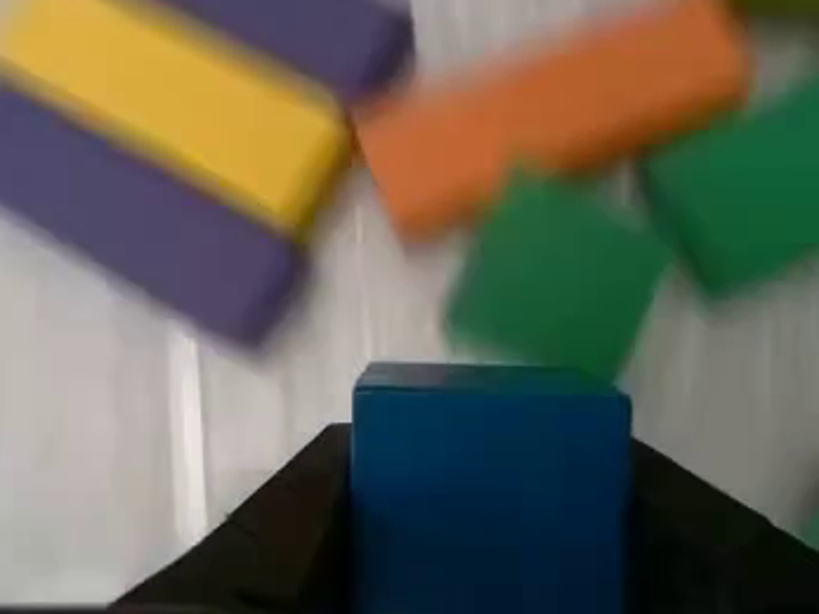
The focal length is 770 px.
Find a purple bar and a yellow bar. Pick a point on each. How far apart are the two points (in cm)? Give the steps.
Purple bar: pixel (194, 253), depth ≈ 14.5 cm
Yellow bar: pixel (199, 105), depth ≈ 14.9 cm
Difference across the image ≈ 2.9 cm
Depth difference = 14.9 - 14.5 = 0.4 cm
Straight-line distance = sqrt(difference across the image^2 + depth difference^2) = sqrt(2.9^2 + 0.4^2) = 2.9 cm
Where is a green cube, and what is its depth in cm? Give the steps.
Location: (567, 265)
Edge pixels: (475, 244), (644, 311)
Span in the image = sqrt((644 - 475)^2 + (311 - 244)^2) = 182 px
Real span ≈ 2.9 cm
Depth = focal length * real span / span in the image = 770 * 2.9 / 182 = 12.3 cm
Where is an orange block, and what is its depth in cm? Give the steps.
Location: (624, 83)
Edge pixels: (375, 178), (739, 33)
Span in the image = sqrt((739 - 375)^2 + (178 - 33)^2) = 392 px
Real span ≈ 7.3 cm
Depth = focal length * real span / span in the image = 770 * 7.3 / 392 = 14.3 cm
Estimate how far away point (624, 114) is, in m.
0.141
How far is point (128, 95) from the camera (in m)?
0.150
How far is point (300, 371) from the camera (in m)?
0.156
